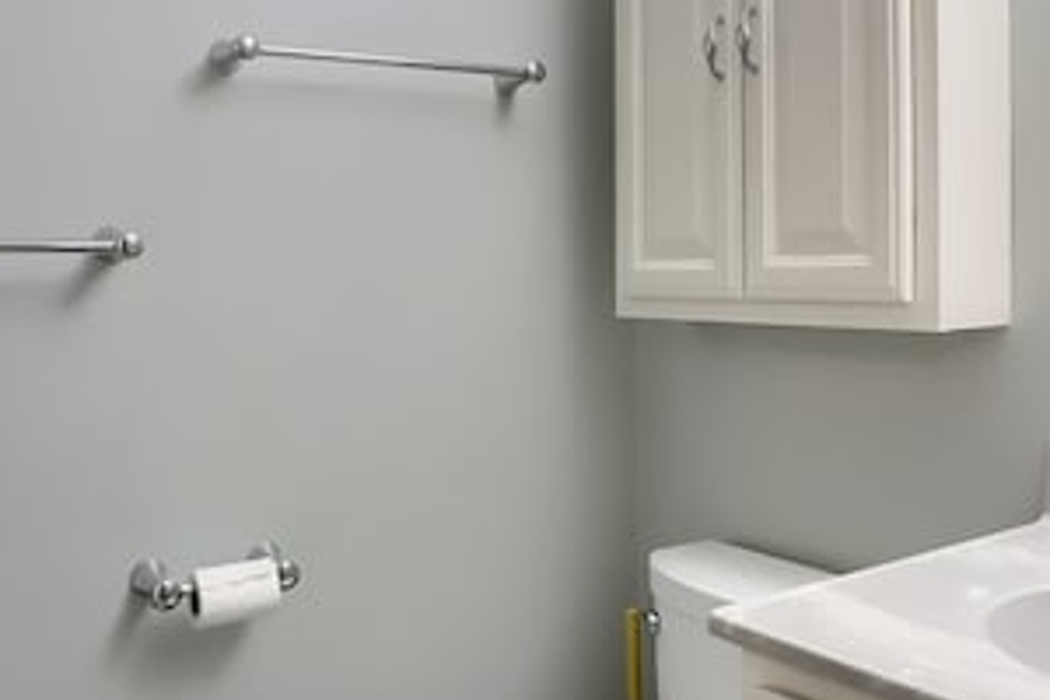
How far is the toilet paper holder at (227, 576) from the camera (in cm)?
148.0
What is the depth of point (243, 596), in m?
1.483
